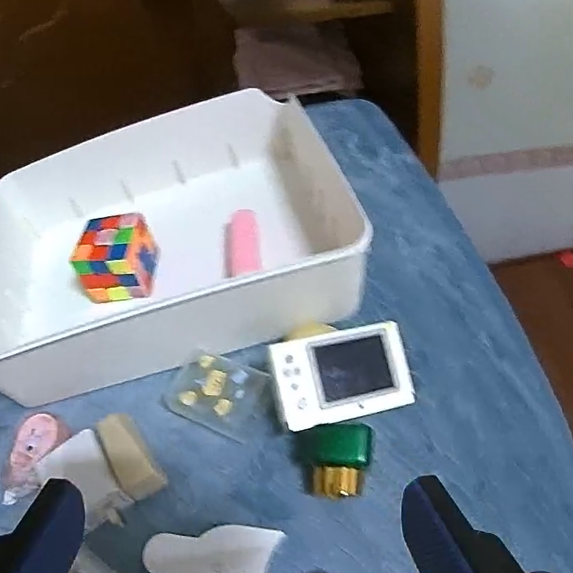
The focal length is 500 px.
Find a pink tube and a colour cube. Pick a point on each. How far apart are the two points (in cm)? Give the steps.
Pink tube: at (242, 240), depth ≈ 41.2 cm
Colour cube: at (116, 257), depth ≈ 38.7 cm
Offset in the image plane ≈ 10.2 cm
Depth offset = 41.2 − 38.7 = 2.5 cm
Straight-line distance = √(offset in the image plane² + depth offset²) = √(10.2² + 2.5²) = 10.5 cm
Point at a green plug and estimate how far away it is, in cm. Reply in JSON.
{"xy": [340, 456], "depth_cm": 28.5}
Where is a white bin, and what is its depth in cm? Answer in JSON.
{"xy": [27, 362], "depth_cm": 33.1}
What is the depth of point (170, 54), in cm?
122.6
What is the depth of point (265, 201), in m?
0.469
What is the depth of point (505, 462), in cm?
29.0
